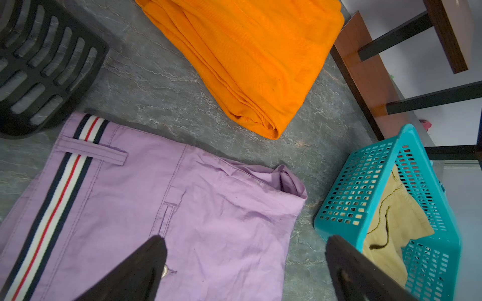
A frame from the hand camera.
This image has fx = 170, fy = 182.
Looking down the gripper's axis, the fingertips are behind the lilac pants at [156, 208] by 7.8 centimeters.
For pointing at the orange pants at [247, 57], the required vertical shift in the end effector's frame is up.
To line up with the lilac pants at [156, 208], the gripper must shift left.
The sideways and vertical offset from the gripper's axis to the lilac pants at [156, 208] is 9.5 centimeters left and 5.4 centimeters down.
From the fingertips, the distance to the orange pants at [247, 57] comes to 22.4 centimeters.
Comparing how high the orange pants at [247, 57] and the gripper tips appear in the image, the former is higher.
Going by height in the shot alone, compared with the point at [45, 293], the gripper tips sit higher.
